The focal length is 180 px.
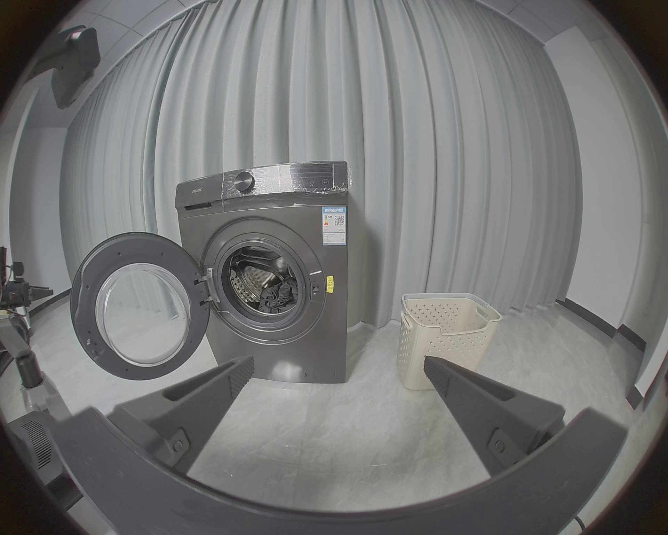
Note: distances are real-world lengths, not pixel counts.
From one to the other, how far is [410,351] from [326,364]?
1.076 feet

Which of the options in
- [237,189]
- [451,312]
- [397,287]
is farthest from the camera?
[397,287]

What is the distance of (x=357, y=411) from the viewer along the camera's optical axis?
1.866 feet

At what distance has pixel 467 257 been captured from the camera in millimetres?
949

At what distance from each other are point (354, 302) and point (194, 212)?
35.69 inches

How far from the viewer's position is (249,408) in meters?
0.557

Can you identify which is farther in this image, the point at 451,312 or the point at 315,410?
the point at 451,312

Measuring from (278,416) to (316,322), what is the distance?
0.408m

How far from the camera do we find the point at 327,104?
782mm

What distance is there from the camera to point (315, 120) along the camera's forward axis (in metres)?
0.779

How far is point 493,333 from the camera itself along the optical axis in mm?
530

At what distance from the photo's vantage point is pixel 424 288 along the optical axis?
1.003 m

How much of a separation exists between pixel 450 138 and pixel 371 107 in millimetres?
454

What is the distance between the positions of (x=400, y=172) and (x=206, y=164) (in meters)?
1.090

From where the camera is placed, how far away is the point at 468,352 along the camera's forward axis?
555 mm

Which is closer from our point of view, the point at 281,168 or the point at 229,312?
the point at 281,168

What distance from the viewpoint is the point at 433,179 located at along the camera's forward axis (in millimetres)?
816

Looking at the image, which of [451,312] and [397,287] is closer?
[451,312]

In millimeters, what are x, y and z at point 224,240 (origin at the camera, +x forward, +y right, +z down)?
(528, -356, -83)

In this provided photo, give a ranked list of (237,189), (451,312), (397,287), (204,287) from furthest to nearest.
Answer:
1. (397,287)
2. (451,312)
3. (204,287)
4. (237,189)

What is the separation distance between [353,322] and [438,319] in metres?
0.513

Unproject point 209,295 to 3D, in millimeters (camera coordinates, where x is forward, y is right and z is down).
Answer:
(560, -444, 103)

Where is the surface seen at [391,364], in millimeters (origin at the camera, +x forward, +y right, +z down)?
(799, 284, 482)
